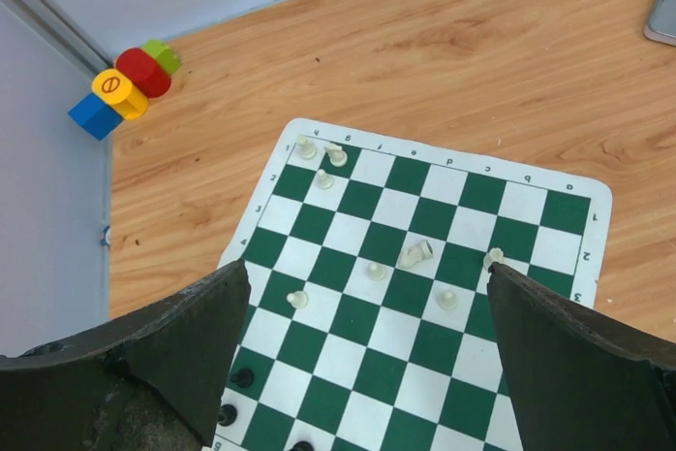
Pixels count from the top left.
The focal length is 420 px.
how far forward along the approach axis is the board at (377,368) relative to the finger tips 4.6 cm
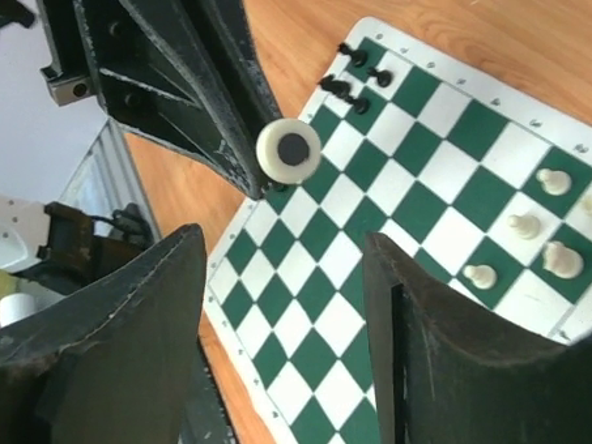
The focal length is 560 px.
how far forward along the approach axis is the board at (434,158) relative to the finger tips 20.3 cm
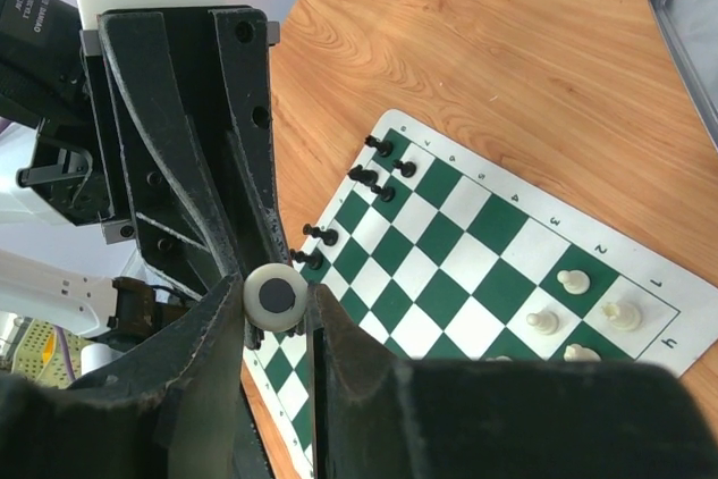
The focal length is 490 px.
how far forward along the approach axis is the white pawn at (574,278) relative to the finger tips 9.8 cm
